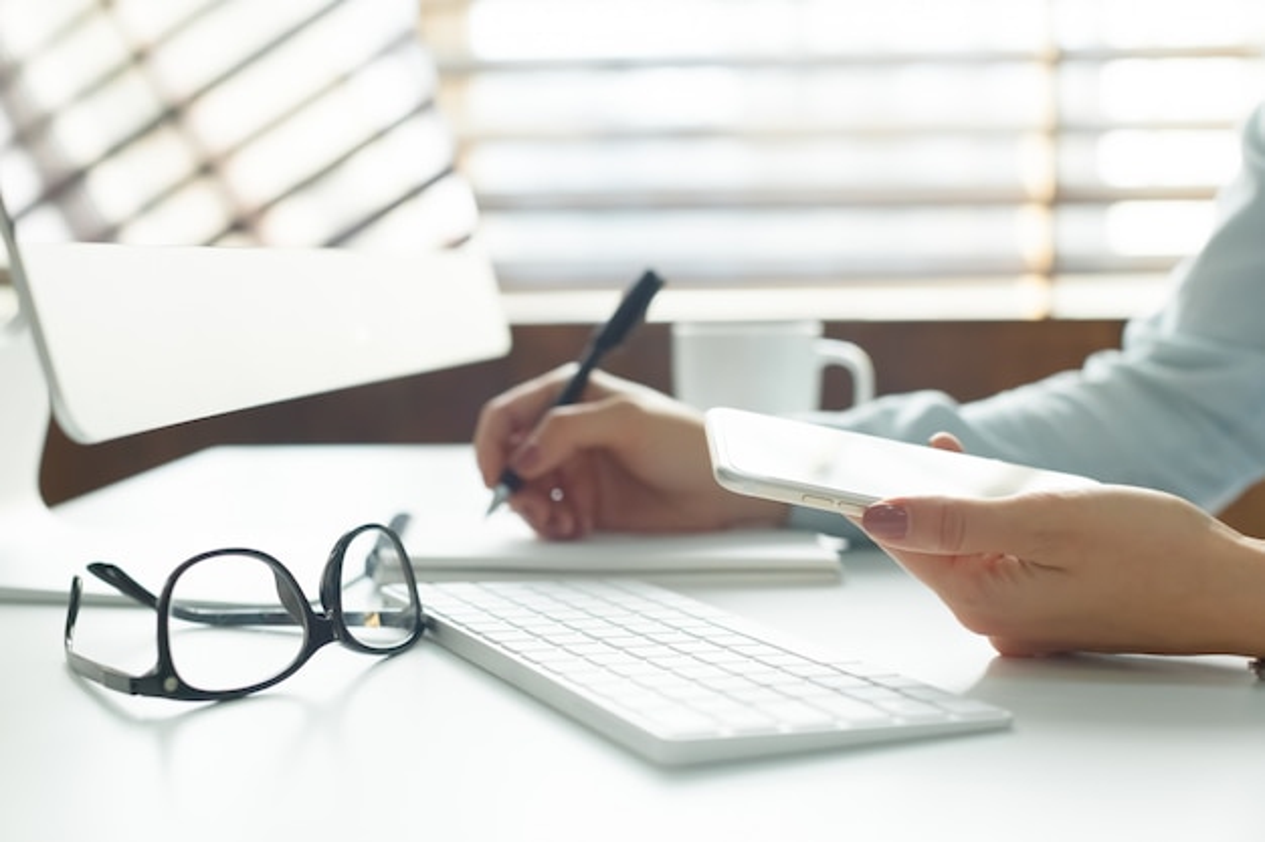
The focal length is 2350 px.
Query: please estimate depth for the black eyeglasses at (259,616)
Result: 0.867 m
Query: What would the white ceramic mug at (762,366) measure tip to tip?
Result: 0.116 m
Query: who is bigger, the notebook at (605,552) or the white smartphone at (851,465)?
Result: The notebook
